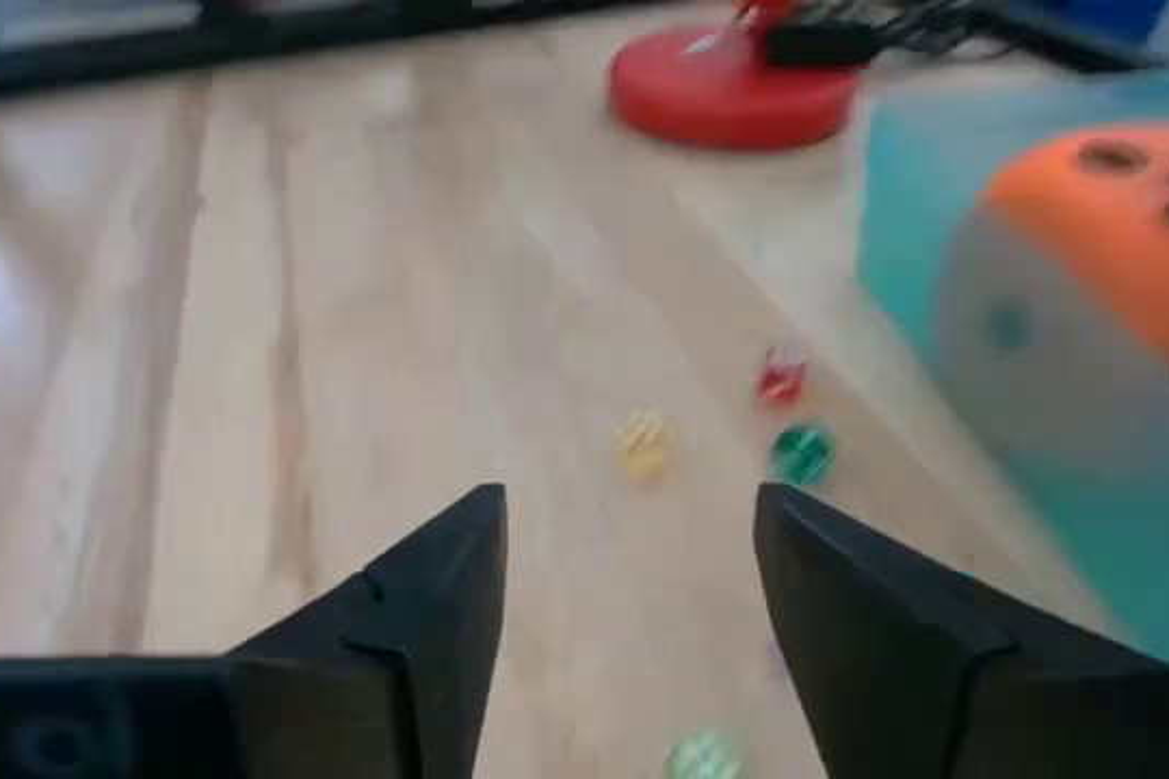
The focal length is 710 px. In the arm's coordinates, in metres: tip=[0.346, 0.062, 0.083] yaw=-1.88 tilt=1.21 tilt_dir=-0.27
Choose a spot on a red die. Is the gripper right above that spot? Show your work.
Red die: pixel (786, 360)
Going straight down, the gripper lands at: (648, 749)
Gap right in the image ≈ 0.058 m
Gap up in the image ≈ 0.124 m
Image right, in the arm's axes = (cos(yaw), sin(yaw)) = (cos(-1.88), sin(-1.88)) = (-0.304, -0.953)
Image up, in the arm's axes = (-sin(yaw), cos(yaw)) = (0.953, -0.304)
Move = gap right × image right + gap up × image up = 0.058 × (-0.304, -0.953) + 0.124 × (0.953, -0.304) = (0.101, -0.093) m
Goal = tip + move = (0.346, 0.062) + (0.101, -0.093) = (0.447, -0.031) m
Distance to move = √(0.101² + (-0.093)²) = 0.137 m
Lined up (within 0.02 m)? 0.137 ≥ 0.02, so no
